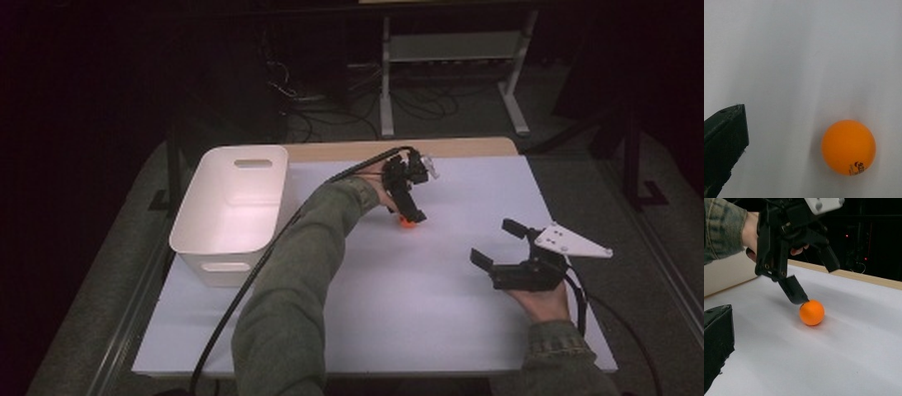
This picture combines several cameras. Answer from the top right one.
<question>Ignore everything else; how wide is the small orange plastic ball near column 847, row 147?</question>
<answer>38 mm</answer>
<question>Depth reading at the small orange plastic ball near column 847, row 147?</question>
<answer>119 mm, roughly.</answer>
